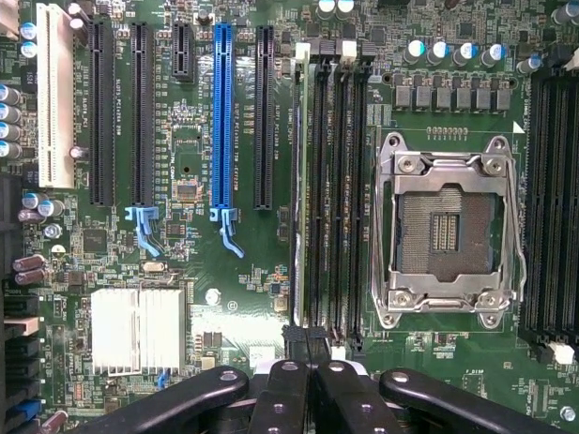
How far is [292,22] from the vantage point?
19.0 cm

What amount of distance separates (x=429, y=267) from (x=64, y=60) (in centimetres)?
21.0

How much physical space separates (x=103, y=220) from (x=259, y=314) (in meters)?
0.095

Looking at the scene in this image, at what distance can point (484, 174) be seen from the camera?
0.623 feet

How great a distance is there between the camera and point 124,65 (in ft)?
0.618

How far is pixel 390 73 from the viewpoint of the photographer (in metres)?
0.192

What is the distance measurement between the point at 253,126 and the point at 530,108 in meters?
0.147

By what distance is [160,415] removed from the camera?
0.080m

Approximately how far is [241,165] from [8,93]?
0.119m

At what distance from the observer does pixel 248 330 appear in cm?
19.4

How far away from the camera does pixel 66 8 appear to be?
18.6 centimetres

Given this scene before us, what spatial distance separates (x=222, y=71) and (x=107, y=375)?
16.9 cm

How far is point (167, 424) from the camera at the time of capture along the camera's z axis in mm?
80

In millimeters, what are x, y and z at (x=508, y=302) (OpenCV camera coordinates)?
(115, 45, 192)

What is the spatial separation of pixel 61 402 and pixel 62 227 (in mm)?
94

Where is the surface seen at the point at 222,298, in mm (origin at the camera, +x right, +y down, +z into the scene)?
(-35, 43, 194)

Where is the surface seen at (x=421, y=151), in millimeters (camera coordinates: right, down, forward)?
(69, -34, 193)

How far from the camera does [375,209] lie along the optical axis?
19.2cm
